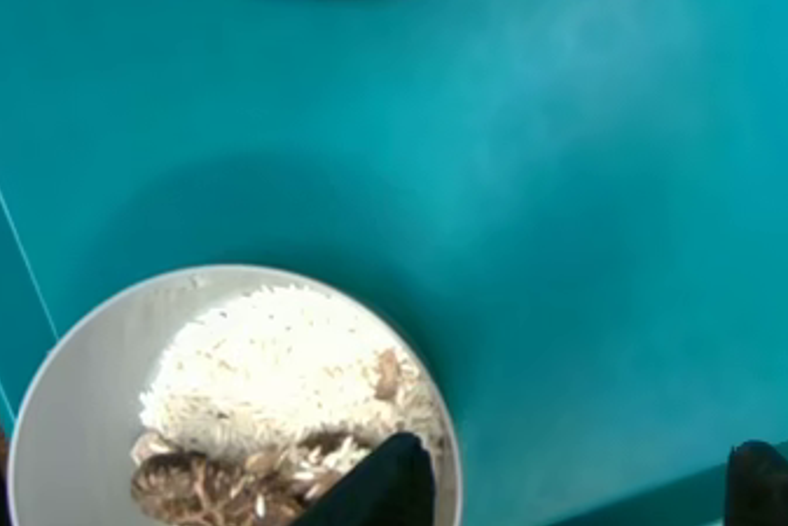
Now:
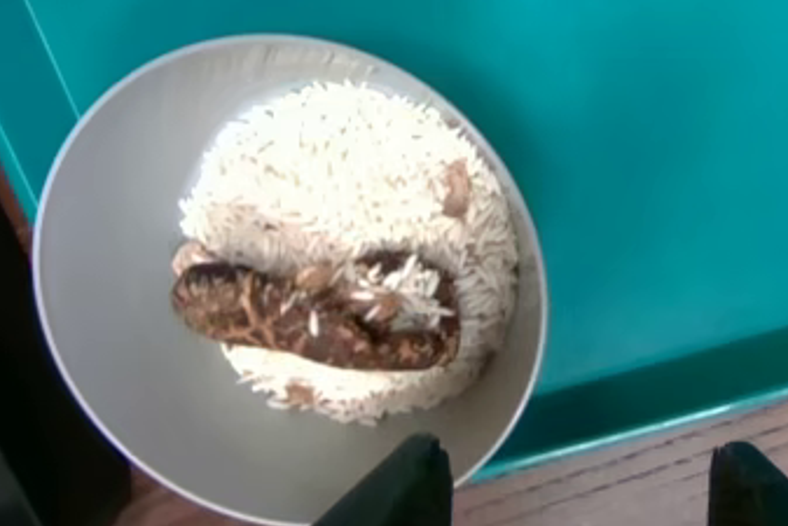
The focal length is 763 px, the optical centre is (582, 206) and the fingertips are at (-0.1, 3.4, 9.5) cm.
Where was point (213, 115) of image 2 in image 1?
[174, 321]
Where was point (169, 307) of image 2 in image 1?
[128, 496]
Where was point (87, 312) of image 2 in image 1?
[54, 505]
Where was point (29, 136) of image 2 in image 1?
[8, 350]
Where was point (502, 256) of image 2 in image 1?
[428, 431]
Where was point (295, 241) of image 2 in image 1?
[245, 428]
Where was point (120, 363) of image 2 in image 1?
out of view
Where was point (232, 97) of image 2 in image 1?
[192, 304]
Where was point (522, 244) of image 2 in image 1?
[443, 421]
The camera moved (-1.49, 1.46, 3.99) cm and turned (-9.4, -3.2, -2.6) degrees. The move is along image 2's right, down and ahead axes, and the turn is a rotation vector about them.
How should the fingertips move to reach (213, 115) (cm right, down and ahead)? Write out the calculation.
In image 1: (174, 321)
Lens distortion: small
Without the rotation = (174, 321) rotated by (9.4, 3.2, 2.6) degrees = (229, 177)
Disparity in y = 177 - 115 = 62 px
Pixels from centre = 177 - 206 = -29 px
Depth = (focal length * move down - pixels from centre * move ahead) / disparity = (763 * 1.46 - (-29) * 3.99) / 62 = (1113.98 - (-115.71)) / 62 = 1229.69 / 62 = 19.8 cm
Right of the camera = (x - centre x) * depth / focal length = (213 - 582) * 19.8 / 763 = -9.6 cm
Down from the camera = (y - centre y) * depth / focal length = (115 - 206) * 19.8 / 763 = -2.4 cm
From the fingertips = (right, down, depth) - fingertips = (-9.6, -2.4, 19.8) - (-0.1, 3.4, 9.5) = (-9.5, -5.8, 10.3) cm
If I closed now, would that point be between the fingertips? no
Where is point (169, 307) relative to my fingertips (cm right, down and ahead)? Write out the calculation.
In image 1: (128, 496)
Lens distortion: small
Without the rotation = (128, 496) rotated by (9.4, 3.2, 2.6) degrees = (193, 336)
Disparity in y = 336 - 307 = 29 px
Pixels from centre = 336 - 206 = 130 px
Depth = (focal length * move down - pixels from centre * move ahead) / disparity = (763 * 1.46 - 130 * 3.99) / 29 = (1113.98 - 518.7) / 29 = 595.28 / 29 = 20.5 cm
Right of the camera ~ -11.3 cm
Down from the camera ~ 2.7 cm
From the fingertips = (right, down, depth) - fingertips = (-11.3, 2.7, 20.5) - (-0.1, 3.4, 9.5) = (-11.2, -0.7, 11.0) cm
If I closed now, would that point be between the fingertips? no
